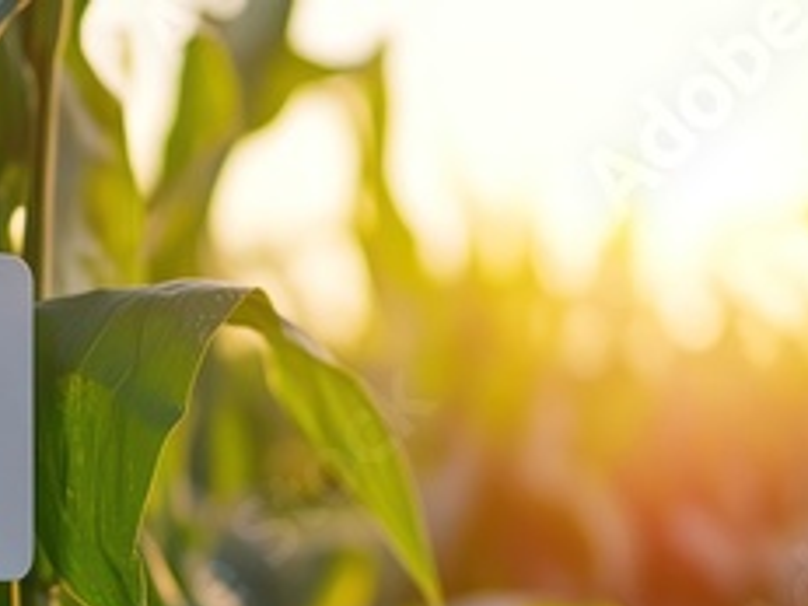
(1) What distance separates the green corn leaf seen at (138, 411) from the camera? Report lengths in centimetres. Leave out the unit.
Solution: 158.1
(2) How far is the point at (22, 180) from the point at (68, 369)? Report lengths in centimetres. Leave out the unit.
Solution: 19.2
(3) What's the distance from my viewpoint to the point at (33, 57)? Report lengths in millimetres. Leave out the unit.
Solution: 1765
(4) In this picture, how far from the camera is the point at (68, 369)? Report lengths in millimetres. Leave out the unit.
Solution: 1611
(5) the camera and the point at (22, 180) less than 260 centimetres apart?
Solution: yes
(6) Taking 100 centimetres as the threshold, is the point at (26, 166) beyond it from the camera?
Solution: yes
